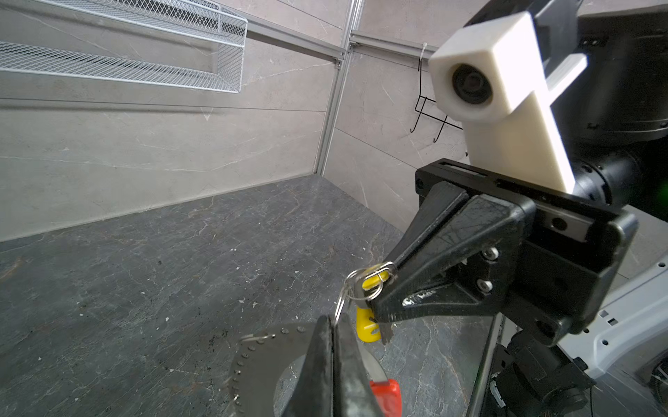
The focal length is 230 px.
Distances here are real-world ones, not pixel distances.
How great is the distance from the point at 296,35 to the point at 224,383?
73.3 cm

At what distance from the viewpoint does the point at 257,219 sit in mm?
632

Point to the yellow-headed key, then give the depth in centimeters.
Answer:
[367, 327], 11.9 centimeters

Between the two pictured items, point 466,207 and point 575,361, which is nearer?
point 466,207

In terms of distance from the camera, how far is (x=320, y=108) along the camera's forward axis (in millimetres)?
873

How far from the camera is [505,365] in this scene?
405 mm

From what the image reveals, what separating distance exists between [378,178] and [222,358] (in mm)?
671

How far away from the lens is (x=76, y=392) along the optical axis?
0.283 meters

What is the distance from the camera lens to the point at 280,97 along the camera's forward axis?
726 millimetres

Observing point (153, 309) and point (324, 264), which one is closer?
point (153, 309)

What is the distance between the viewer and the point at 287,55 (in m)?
0.679

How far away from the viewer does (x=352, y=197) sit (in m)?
0.952

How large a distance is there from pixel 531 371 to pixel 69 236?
812 millimetres

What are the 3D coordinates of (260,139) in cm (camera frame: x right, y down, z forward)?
(-23.2, -17.3, 73.8)

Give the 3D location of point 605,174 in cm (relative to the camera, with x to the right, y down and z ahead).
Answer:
(16.7, -1.3, 14.3)

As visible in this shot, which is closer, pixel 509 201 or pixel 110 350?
pixel 509 201

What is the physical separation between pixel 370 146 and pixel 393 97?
171 mm

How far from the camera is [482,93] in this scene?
0.097 meters
